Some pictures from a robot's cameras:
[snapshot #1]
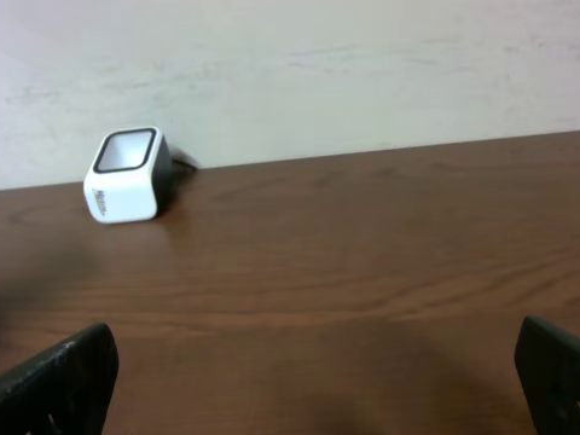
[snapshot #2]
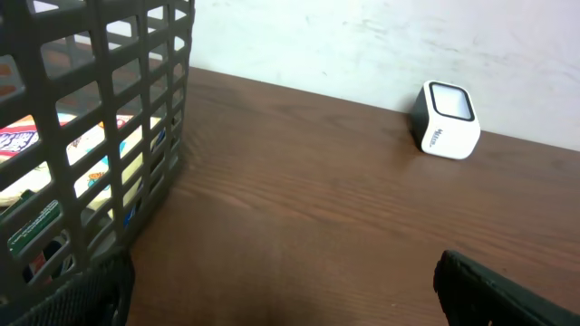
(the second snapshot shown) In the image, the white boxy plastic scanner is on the right.
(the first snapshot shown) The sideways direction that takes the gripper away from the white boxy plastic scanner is right.
